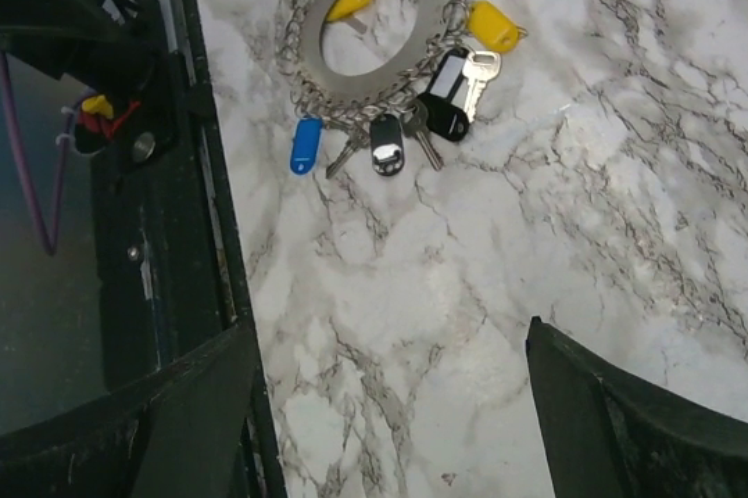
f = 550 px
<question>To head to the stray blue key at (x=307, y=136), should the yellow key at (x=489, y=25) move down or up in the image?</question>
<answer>down</answer>
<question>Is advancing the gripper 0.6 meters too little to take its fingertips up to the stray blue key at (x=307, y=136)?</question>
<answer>no</answer>
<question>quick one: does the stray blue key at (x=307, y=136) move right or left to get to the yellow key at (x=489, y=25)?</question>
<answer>right</answer>
